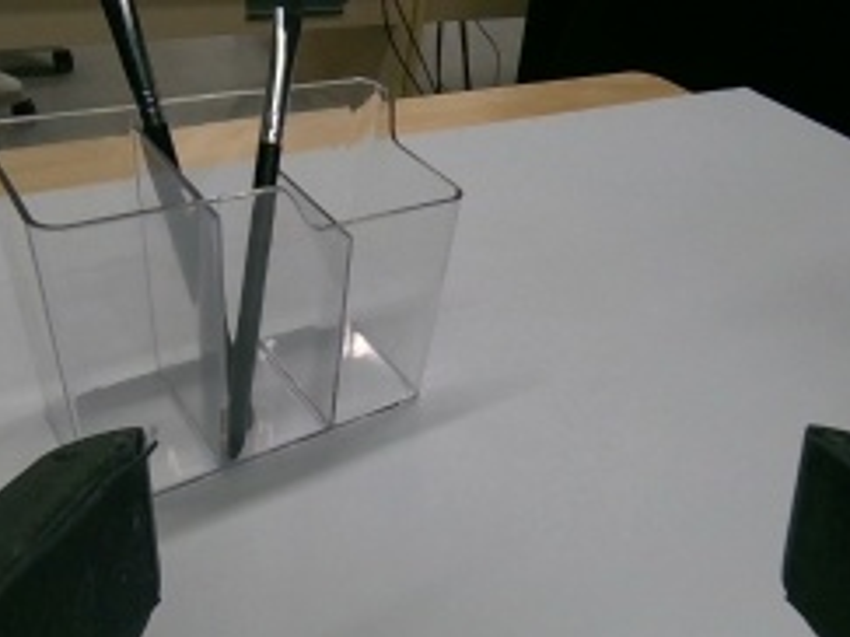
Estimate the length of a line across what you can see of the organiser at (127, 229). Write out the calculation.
True span ~ 11.2 cm
Opposite edges: (200, 99), (289, 441)
Span in the image = sqrt((289 - 200)**2 + (441 - 99)**2) = 353 px
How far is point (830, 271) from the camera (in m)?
0.42
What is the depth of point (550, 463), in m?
0.28
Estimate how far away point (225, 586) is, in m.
0.22
